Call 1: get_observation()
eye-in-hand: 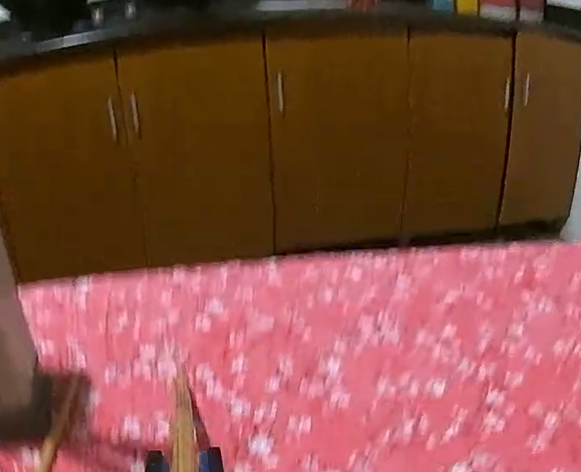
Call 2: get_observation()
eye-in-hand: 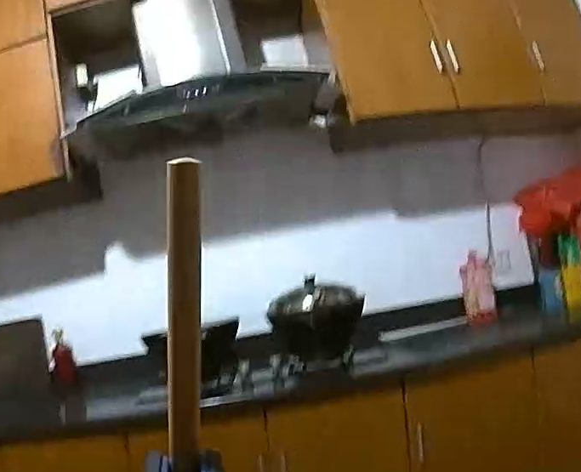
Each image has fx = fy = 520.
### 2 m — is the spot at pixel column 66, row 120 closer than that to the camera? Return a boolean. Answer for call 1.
True

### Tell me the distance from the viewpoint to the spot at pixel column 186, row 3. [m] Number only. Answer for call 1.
1.43

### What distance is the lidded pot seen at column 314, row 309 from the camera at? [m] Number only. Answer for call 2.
1.54

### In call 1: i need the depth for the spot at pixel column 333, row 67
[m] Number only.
1.38

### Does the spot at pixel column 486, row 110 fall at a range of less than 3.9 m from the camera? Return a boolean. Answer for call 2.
True

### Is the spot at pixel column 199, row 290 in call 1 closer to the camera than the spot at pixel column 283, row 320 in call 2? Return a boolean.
True

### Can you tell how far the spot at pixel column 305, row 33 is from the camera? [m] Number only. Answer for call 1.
1.32

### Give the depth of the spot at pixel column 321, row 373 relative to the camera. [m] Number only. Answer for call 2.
1.40

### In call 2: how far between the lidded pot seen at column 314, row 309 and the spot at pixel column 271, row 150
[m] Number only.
0.70

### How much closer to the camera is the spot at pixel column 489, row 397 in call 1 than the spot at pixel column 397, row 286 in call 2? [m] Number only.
1.65

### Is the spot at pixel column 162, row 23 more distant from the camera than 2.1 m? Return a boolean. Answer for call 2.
False

